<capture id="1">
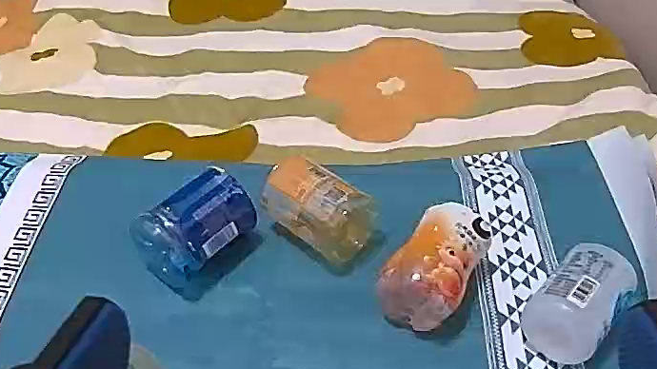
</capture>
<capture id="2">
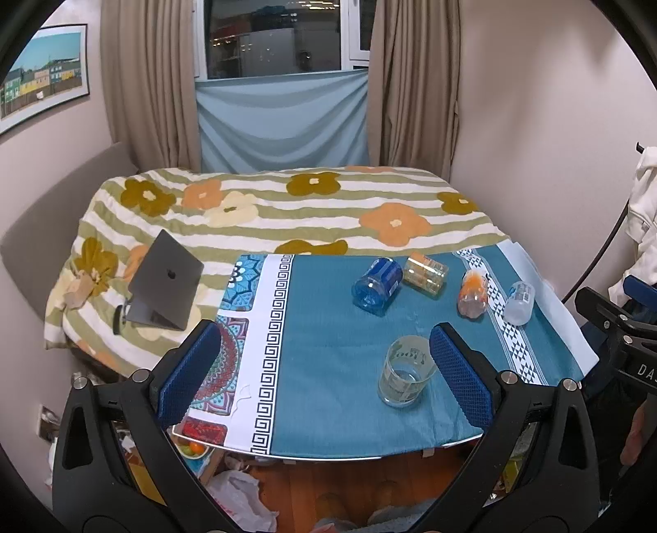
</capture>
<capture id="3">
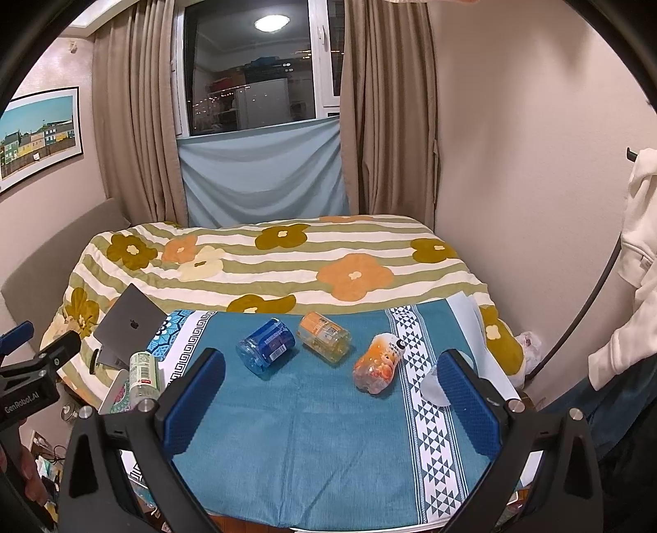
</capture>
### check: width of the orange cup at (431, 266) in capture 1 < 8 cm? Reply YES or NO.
YES

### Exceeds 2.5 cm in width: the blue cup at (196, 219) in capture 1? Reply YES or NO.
YES

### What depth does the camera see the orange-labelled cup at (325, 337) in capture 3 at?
Maybe 39.5 cm.

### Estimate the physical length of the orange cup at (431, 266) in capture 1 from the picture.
I'd put the orange cup at (431, 266) in capture 1 at 10.0 cm.

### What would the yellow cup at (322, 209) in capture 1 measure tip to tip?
I'd guess 9.9 cm.

